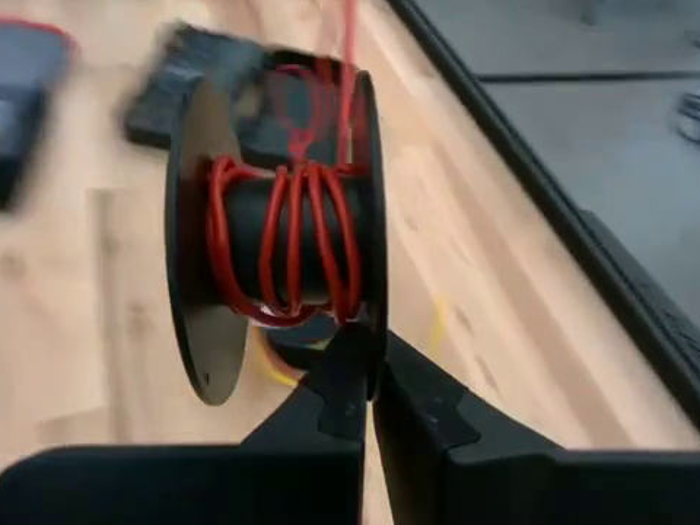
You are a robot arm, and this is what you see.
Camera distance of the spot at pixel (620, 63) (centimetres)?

244.0 centimetres

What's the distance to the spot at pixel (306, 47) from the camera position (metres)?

0.505 metres

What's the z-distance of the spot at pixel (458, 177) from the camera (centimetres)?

43.0 centimetres

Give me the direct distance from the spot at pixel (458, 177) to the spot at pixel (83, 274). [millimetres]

313 millimetres

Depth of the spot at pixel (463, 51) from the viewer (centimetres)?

216.5 centimetres

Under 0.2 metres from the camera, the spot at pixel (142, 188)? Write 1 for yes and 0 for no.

0

